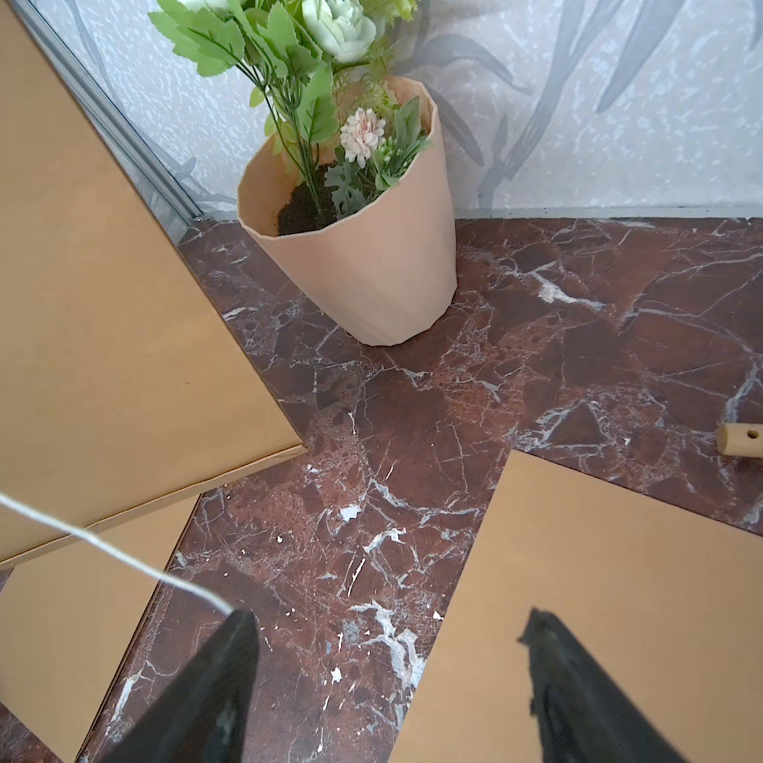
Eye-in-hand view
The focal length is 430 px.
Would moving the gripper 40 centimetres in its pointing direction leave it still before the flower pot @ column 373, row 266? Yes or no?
no

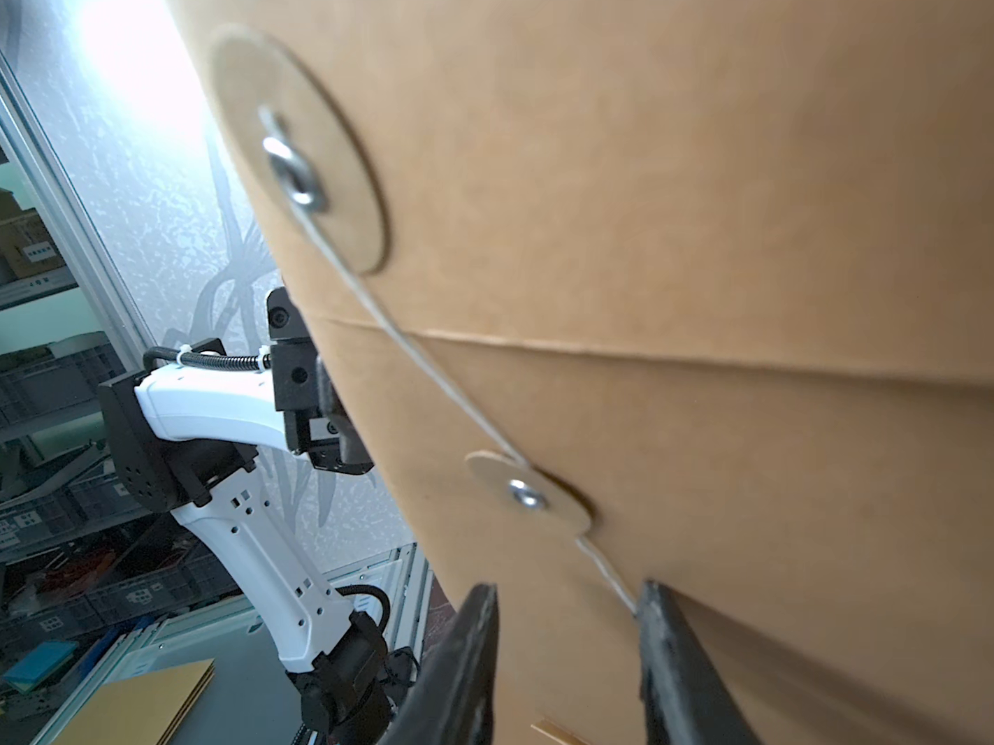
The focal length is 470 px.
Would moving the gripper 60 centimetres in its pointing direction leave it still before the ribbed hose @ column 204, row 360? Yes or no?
no

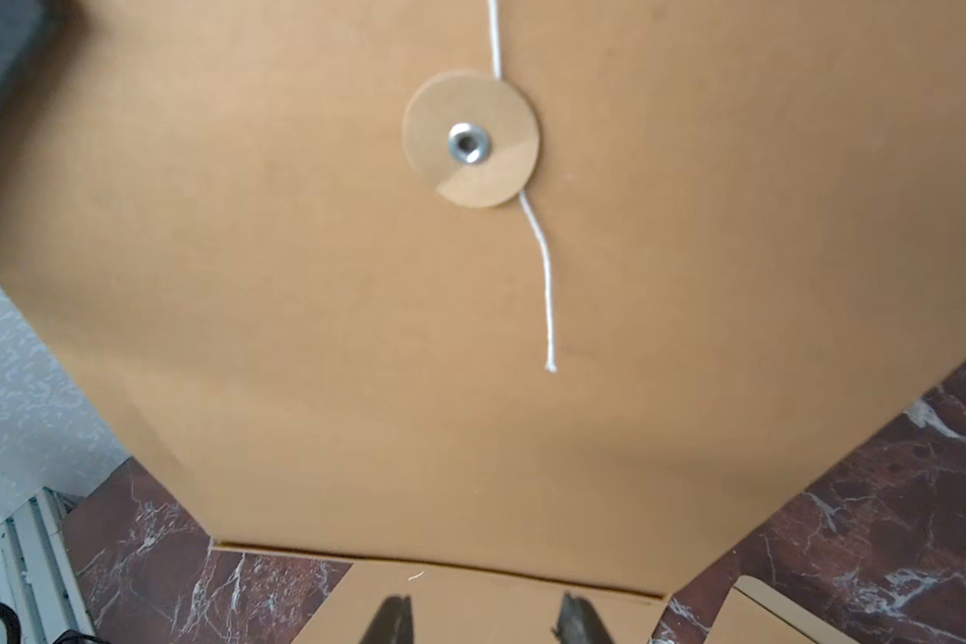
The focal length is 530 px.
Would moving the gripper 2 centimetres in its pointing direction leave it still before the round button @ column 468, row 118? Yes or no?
yes

